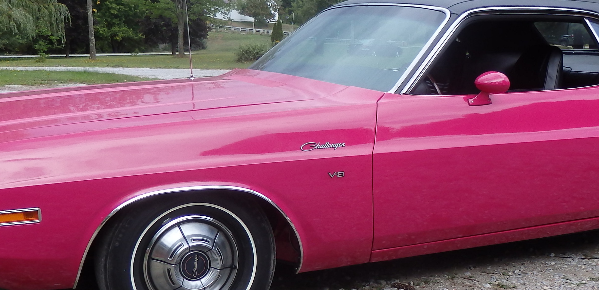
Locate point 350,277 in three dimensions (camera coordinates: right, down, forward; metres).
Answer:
(0.27, 0.70, 3.85)

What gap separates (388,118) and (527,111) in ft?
2.56

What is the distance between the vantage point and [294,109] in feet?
10.3

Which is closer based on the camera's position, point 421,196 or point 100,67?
point 421,196

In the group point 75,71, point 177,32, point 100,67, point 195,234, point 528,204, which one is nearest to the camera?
point 195,234

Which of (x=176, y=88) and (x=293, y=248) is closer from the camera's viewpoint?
(x=293, y=248)

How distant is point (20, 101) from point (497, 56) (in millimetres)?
2470

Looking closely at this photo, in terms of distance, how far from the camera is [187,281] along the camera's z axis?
2.99 m

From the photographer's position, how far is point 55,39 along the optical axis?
41.0 meters

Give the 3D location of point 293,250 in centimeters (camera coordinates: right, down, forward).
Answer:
(-2, 46, 322)

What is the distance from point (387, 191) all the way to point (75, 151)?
1.29 metres

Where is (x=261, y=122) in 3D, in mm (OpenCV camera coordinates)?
(-153, -91, 3025)

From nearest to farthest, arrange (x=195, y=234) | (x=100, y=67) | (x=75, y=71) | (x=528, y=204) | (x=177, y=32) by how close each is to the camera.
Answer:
(x=195, y=234)
(x=528, y=204)
(x=75, y=71)
(x=100, y=67)
(x=177, y=32)

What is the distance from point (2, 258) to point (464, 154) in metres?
1.95

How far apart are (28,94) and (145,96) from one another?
2.40 feet

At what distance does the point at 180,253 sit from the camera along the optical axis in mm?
2935

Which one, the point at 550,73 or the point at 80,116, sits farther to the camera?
the point at 550,73

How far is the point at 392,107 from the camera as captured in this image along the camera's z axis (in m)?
3.24

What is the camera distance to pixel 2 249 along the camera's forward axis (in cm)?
273

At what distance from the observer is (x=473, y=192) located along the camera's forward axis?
133 inches

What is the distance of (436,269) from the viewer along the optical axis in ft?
12.9

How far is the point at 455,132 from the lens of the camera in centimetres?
331

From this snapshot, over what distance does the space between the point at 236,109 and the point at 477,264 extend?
174 cm
